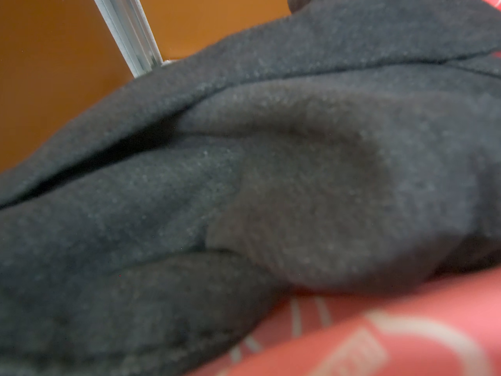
Input: What depth does the camera see the smooth coral-pink cloth at (462, 350) at, in millimetres? Roughly is fine. Just the number.
Output: 47
Input: The smooth coral-pink cloth at (462, 350) - right of the hand or not? Answer yes or no.
Output: yes
